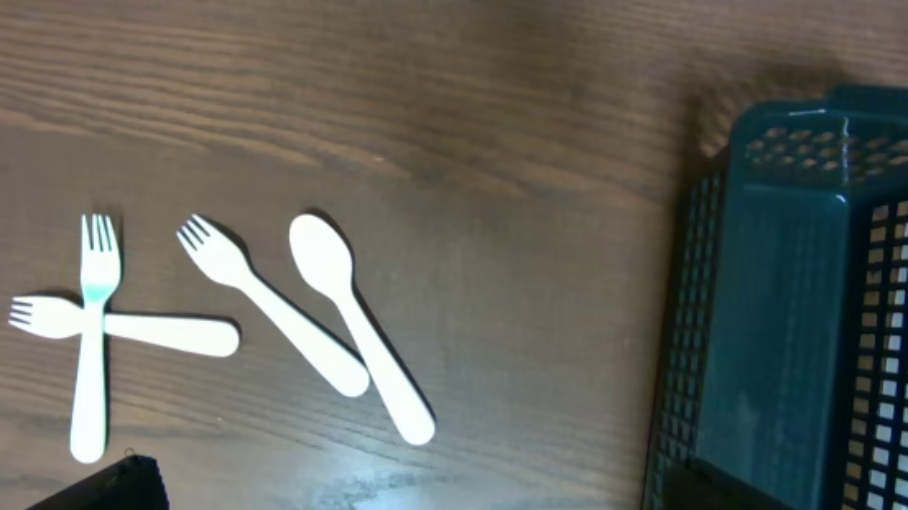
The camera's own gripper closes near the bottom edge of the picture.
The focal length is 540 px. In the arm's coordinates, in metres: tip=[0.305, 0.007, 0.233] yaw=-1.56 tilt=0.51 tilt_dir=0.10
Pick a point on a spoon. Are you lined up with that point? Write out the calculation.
Spoon: pixel (385, 370)
Where the gripper would land: (420, 371)
Gap right in the picture: about -0.022 m
Gap up in the picture: about 0.000 m
Picture right, in the arm's axes = (cos(yaw), sin(yaw)) = (cos(-1.56), sin(-1.56)) = (0.011, -1.000)
Picture up, in the arm's axes = (-sin(yaw), cos(yaw)) = (1.000, 0.011)
Move = gap right * picture right + gap up * picture up = -0.022 * (0.011, -1.000) + 0.000 * (1.000, 0.011) = (0.000, 0.022) m
Target = tip + move = (0.305, 0.007) + (0.000, 0.022) = (0.305, 0.029) m
Length of the move = sqrt(0.000^2 + 0.022^2) = 0.022 m
Lined up (within 0.02 m)? 0.022 >= 0.02, so no
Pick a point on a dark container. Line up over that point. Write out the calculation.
Dark container: pixel (796, 329)
Where the gripper would land: (420, 371)
Gap right in the picture: about 0.229 m
Gap up in the picture: about 0.030 m
Picture right, in the arm's axes = (cos(yaw), sin(yaw)) = (cos(-1.56), sin(-1.56)) = (0.011, -1.000)
Picture up, in the arm's axes = (-sin(yaw), cos(yaw)) = (1.000, 0.011)
Move = gap right * picture right + gap up * picture up = 0.229 * (0.011, -1.000) + 0.030 * (1.000, 0.011) = (0.033, -0.229) m
Target = tip + move = (0.305, 0.007) + (0.033, -0.229) = (0.338, -0.222) m
Length of the move = sqrt(0.033^2 + (-0.229)^2) = 0.231 m
Lined up before moving (within 0.02 m)? 0.231 >= 0.02, so no
